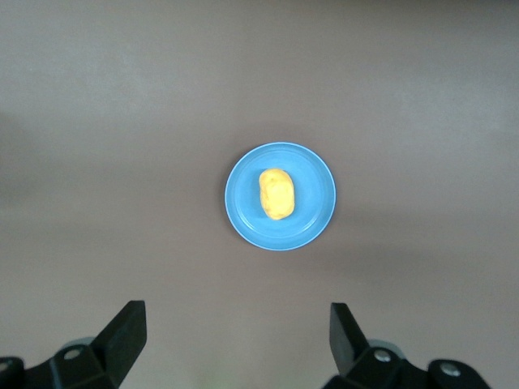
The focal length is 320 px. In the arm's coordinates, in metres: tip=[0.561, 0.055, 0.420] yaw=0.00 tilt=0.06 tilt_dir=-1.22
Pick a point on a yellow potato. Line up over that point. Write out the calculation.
Yellow potato: pixel (276, 186)
Where the gripper would land: (248, 190)
Gap right in the picture ≈ 0.048 m
Gap up in the picture ≈ 0.011 m
Picture right, in the arm's axes = (cos(yaw), sin(yaw)) = (cos(0.00), sin(0.00)) = (1.000, 0.000)
Picture up, in the arm's axes = (-sin(yaw), cos(yaw)) = (0.000, 1.000)
Move = gap right × picture right + gap up × picture up = 0.048 × (1.000, 0.000) + 0.011 × (0.000, 1.000) = (0.048, 0.011) m
Goal = tip + move = (0.561, 0.055) + (0.048, 0.011) = (0.609, 0.066) m
Distance to move = √(0.048² + 0.011²) = 0.049 m
Lined up already (within 0.02 m)? 0.049 ≥ 0.02, so no
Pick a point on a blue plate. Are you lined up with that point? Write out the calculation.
Blue plate: pixel (290, 232)
Where the gripper would land: (248, 190)
Gap right in the picture ≈ 0.077 m
Gap up in the picture ≈ -0.083 m
Picture right, in the arm's axes = (cos(yaw), sin(yaw)) = (cos(0.00), sin(0.00)) = (1.000, 0.000)
Picture up, in the arm's axes = (-sin(yaw), cos(yaw)) = (0.000, 1.000)
Move = gap right × picture right + gap up × picture up = 0.077 × (1.000, 0.000) + (-0.083) × (0.000, 1.000) = (0.077, -0.083) m
Goal = tip + move = (0.561, 0.055) + (0.077, -0.083) = (0.638, -0.028) m
Distance to move = √(0.077² + (-0.083)²) = 0.113 m
Lined up (within 0.02 m)? 0.113 ≥ 0.02, so no
